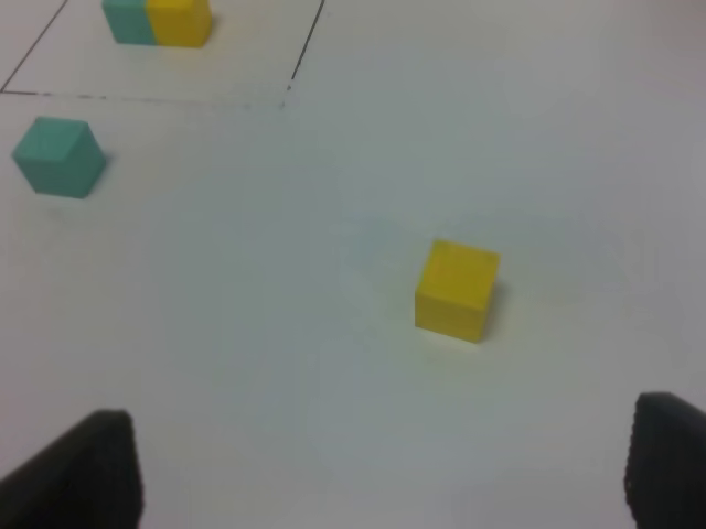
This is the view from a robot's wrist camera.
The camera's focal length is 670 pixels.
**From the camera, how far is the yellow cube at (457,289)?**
Looks like 0.372 metres.

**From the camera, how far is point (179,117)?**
Looks like 0.526 metres.

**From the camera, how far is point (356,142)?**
Looks like 0.500 metres.

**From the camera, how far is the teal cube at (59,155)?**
Looks like 0.455 metres.

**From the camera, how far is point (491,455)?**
Looks like 0.346 metres.

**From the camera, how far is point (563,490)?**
Looks like 0.334 metres.

